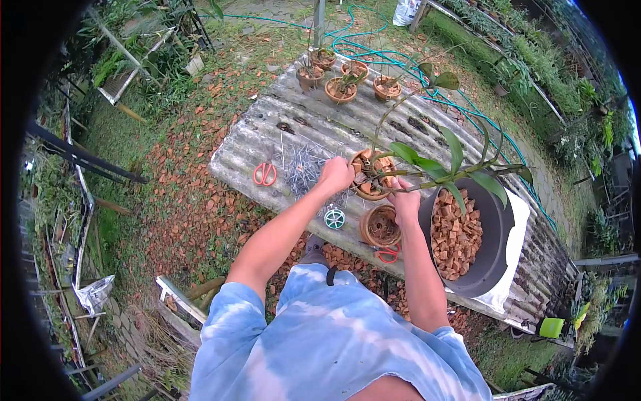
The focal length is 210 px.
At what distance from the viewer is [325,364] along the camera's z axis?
0.586ft

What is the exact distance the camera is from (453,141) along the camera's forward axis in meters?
0.279

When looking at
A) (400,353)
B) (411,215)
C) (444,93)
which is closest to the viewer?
(400,353)

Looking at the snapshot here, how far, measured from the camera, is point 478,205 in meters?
0.757

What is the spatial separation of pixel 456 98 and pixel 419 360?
2.254m

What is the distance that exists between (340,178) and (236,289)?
0.320 metres

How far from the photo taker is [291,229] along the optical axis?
398 mm

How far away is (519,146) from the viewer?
153.9 centimetres

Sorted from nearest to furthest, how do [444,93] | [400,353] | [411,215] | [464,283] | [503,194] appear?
[400,353] < [503,194] < [411,215] < [464,283] < [444,93]

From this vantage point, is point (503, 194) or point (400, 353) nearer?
point (400, 353)

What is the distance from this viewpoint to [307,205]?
0.420 metres

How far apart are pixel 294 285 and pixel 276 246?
243 mm

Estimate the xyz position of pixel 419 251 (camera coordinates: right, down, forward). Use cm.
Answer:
(19.9, 10.6, 43.0)

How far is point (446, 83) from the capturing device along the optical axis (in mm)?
274

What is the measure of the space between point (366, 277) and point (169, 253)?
1552 mm

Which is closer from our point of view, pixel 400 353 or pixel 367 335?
pixel 400 353

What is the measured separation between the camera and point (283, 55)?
1.549 m

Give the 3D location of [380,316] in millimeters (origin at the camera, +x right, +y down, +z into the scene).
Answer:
(98, 228, 370)

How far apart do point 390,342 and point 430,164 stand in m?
0.305

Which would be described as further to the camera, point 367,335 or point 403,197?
point 403,197

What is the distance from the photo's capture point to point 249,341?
20.0 cm

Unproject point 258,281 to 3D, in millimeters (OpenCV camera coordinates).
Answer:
(-131, 135, 329)

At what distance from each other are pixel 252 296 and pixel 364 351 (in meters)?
0.180
